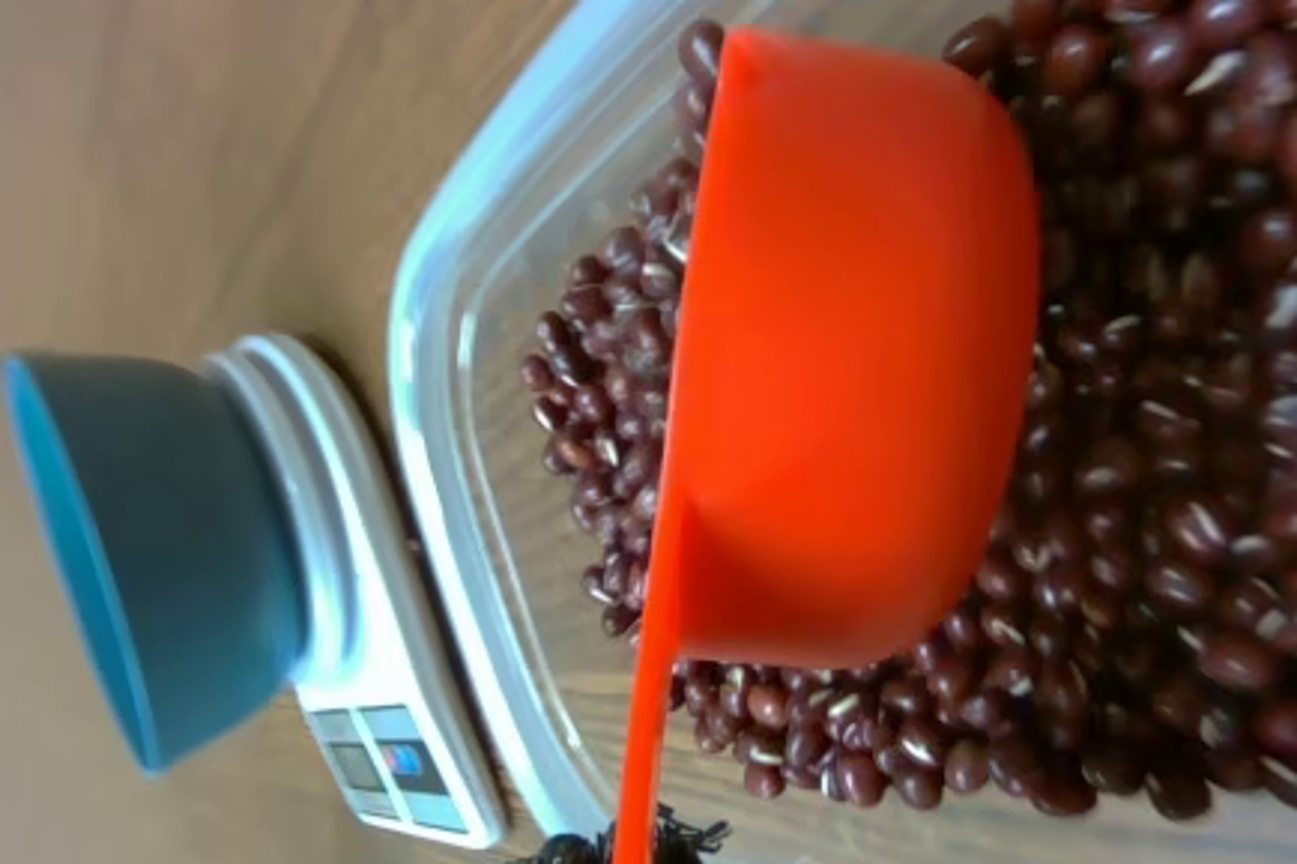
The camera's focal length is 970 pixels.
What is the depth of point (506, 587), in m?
0.319
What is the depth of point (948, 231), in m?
0.092
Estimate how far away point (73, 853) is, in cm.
102.3
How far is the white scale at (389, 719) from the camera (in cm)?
39.1
